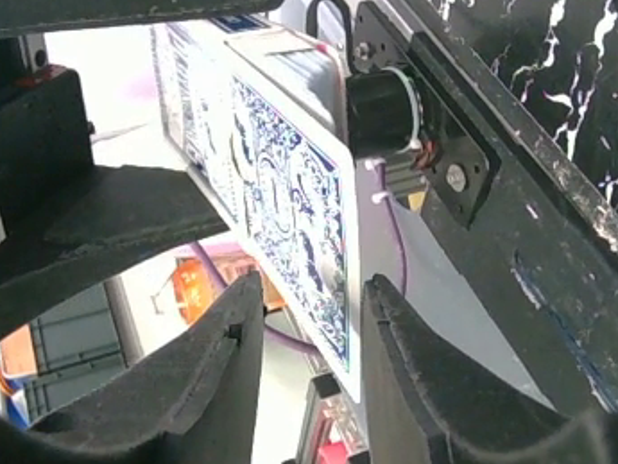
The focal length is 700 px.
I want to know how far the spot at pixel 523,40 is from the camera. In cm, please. 40
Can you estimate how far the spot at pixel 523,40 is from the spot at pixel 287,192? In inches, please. 11
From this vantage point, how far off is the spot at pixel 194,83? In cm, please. 21
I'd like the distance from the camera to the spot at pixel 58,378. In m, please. 2.44
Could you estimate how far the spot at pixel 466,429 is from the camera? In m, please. 0.07
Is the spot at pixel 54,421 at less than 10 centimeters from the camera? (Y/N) Y.
